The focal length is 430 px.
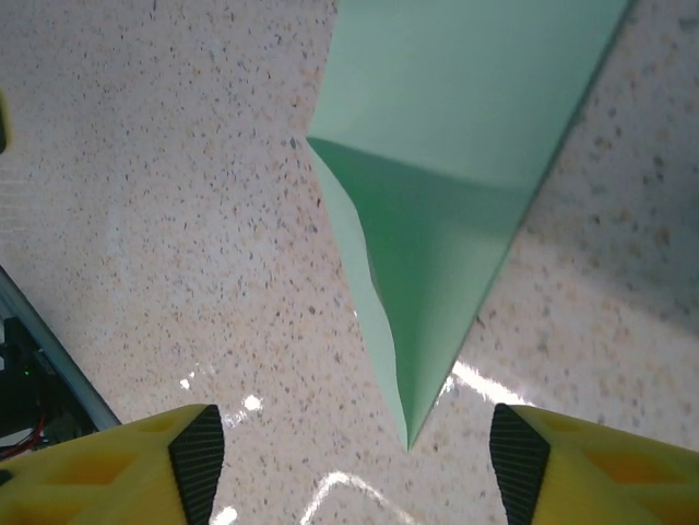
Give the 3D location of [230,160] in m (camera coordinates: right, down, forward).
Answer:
(-0.061, -0.054, 0.216)

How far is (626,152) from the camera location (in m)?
0.12

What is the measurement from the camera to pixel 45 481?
0.06 m

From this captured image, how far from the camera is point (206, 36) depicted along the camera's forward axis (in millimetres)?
215

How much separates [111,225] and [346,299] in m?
0.21

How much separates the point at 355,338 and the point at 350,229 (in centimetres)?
4.6

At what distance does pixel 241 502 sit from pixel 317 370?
0.377ft

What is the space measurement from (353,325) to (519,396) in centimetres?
7.0

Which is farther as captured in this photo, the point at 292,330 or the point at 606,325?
the point at 292,330

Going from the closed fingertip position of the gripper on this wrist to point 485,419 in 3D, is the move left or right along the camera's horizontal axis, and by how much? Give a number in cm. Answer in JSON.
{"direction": "right", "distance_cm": 4.6}

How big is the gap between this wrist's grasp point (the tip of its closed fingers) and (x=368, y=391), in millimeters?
90

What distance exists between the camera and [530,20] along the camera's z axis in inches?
4.93

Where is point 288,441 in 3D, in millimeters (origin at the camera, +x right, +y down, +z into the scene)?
(-32, 88, 216)

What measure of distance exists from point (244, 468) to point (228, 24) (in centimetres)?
23.6

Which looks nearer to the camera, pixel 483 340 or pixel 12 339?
pixel 483 340

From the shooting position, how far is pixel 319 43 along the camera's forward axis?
173 millimetres

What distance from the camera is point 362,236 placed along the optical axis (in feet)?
0.57

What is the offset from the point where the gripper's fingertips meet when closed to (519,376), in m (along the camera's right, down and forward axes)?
(0.054, 0.002, 0.048)

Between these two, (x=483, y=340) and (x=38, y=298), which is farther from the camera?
(x=38, y=298)

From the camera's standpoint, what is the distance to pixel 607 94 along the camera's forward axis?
11.6 centimetres

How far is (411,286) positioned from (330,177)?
0.06 metres

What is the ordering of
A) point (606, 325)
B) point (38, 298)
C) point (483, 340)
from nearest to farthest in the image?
1. point (606, 325)
2. point (483, 340)
3. point (38, 298)

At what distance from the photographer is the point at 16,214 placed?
43.1 cm

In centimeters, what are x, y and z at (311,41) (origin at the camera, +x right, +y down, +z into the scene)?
(-1.6, -9.3, 17.5)

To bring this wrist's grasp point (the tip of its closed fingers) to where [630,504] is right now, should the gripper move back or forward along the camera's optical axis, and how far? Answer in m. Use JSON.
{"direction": "back", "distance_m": 0.038}

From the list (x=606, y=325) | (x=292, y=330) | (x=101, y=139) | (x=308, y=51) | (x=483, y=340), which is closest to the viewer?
(x=606, y=325)

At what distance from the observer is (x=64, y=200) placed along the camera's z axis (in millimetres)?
353
